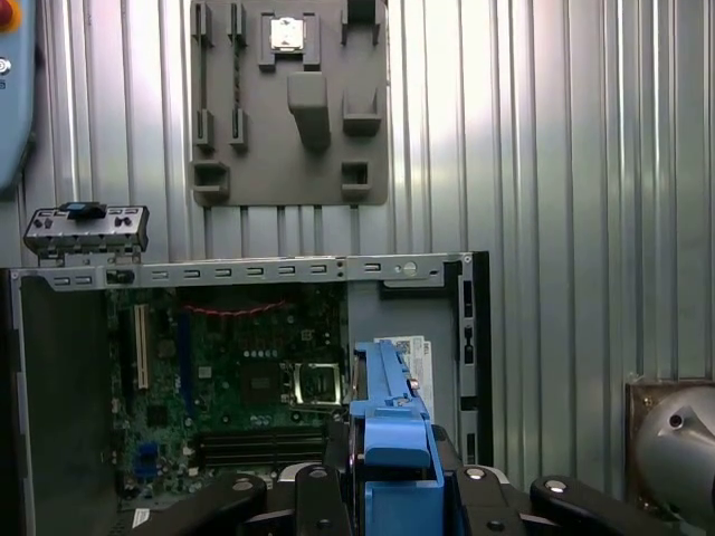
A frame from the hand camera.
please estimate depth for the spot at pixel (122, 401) 0.461 metres
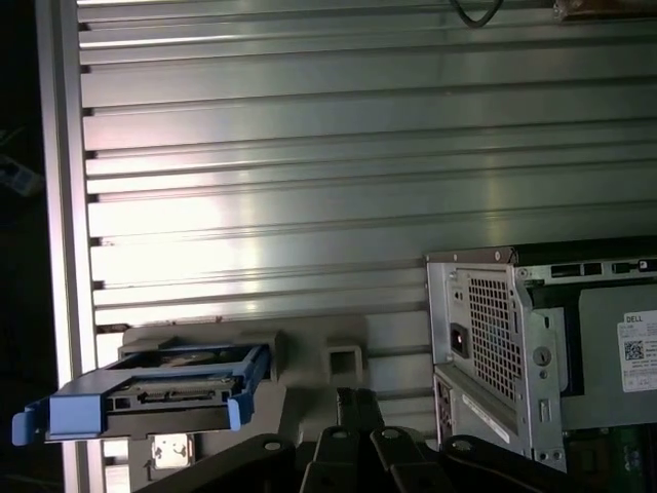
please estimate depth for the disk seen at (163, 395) 0.214 metres
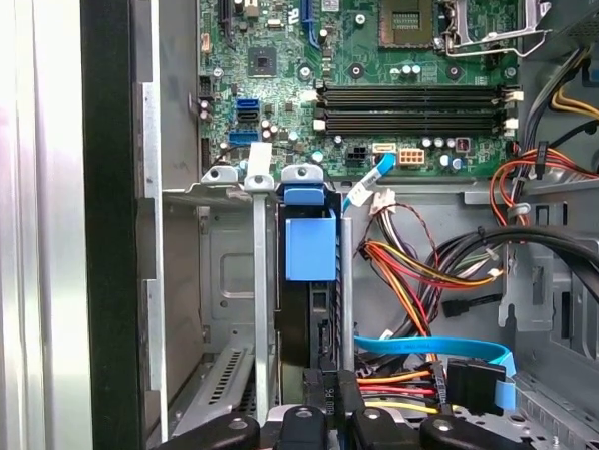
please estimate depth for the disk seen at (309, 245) 0.166 metres
